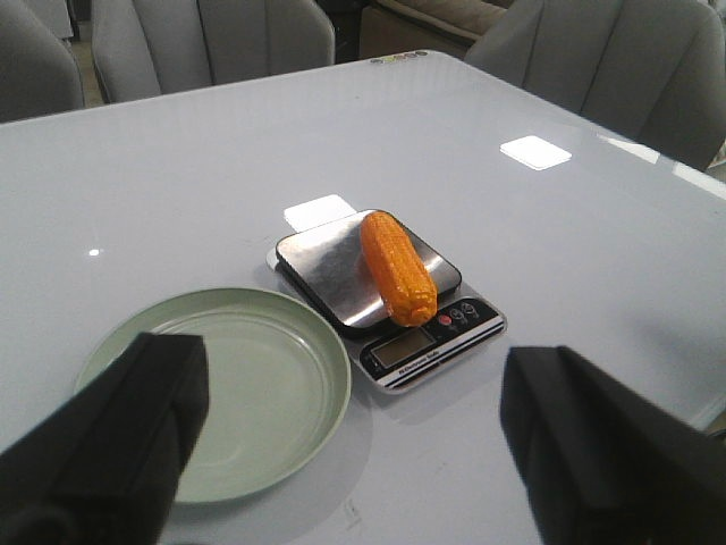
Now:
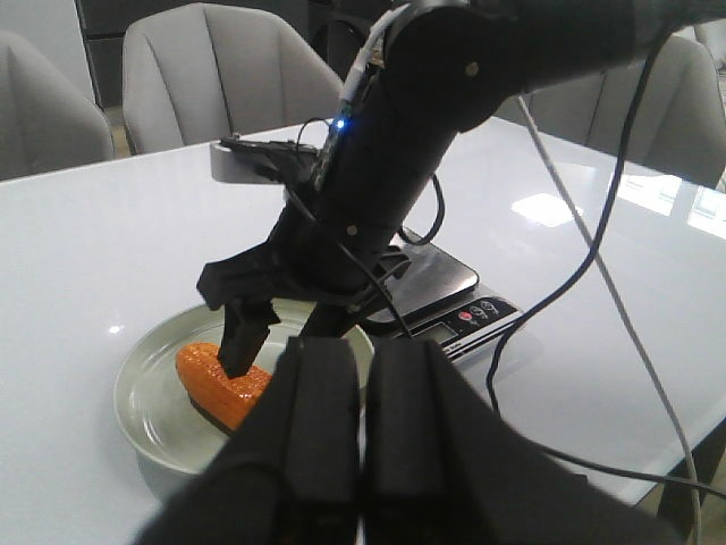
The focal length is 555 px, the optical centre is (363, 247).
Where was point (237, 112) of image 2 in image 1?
[218, 50]
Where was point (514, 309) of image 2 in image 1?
[495, 313]
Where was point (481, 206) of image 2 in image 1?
[470, 182]
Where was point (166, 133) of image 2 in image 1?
[140, 73]
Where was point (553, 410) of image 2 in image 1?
hidden
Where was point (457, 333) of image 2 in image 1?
[435, 339]
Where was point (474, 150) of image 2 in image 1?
[468, 113]
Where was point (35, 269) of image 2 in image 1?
out of view
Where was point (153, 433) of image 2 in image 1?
hidden
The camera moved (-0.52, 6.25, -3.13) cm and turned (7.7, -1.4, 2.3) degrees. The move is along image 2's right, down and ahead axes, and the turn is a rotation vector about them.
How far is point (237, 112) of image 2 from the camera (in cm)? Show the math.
Match in image 1: (218, 50)
Lens distortion: small
Corrected for the turn = (218, 50) rotated by (-7.7, 1.4, -2.3) degrees = (231, 137)
Shift in y = 137 - 112 = 25 px
Pixels from centre = 137 - 247 = -110 px
Depth = (focal length × move down - pixels from centre × move ahead) / shift = (555 × 6.25 - (-110) × (-3.13)) / 25 = (3468.75 - 344.3) / 25 = 3124.45 / 25 = 125.0 cm
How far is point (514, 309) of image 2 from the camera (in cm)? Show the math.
Match in image 1: (495, 313)
Lens distortion: small
Corrected for the turn = (495, 313) rotated by (-7.7, 1.4, -2.3) degrees = (517, 385)
Shift in y = 385 - 309 = 76 px
Pixels from centre = 385 - 247 = 138 px
Depth = (focal length × move down - pixels from centre × move ahead) / shift = (555 × 6.25 - 138 × (-3.13)) / 76 = (3468.75 - (-431.94)) / 76 = 3900.69 / 76 = 51.3 cm
